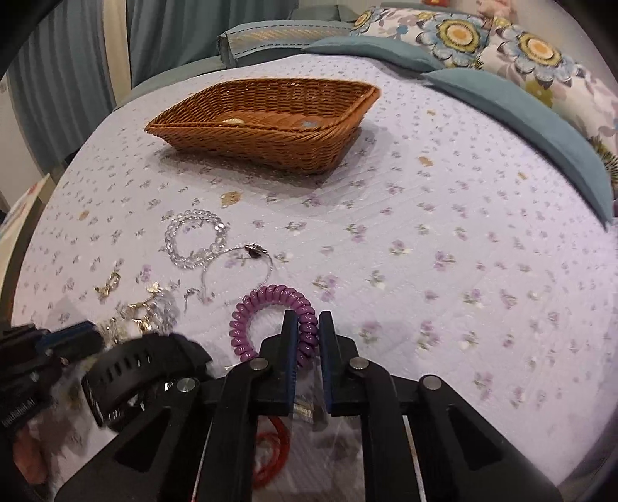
- the spot at [360, 247] distance from the spot at [399, 361] (centimetres): 9
- the spot at [223, 153] distance from the spot at [214, 386] (centimetres): 25
- the spot at [194, 262] distance from the spot at [391, 228] (centimetres): 16
- camera depth of the spot at [391, 228] (centimetres): 18
- measured depth of the spot at [399, 361] (centimetres): 12
- measured depth of the spot at [194, 262] (centimetres): 17
- viewer distance to the spot at [360, 247] (centimetres): 17
